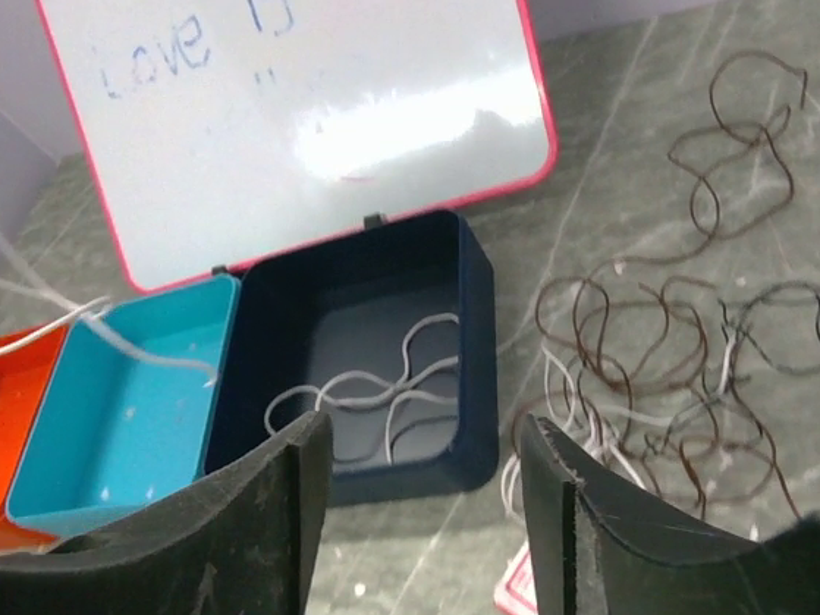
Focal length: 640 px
fingertip distance (the whiteboard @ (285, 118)) - 42 cm
the red-and-white tag side relative to gripper (left/right) - right
forward distance from the gripper tips along the gripper's axis to the red-and-white tag - 4 cm
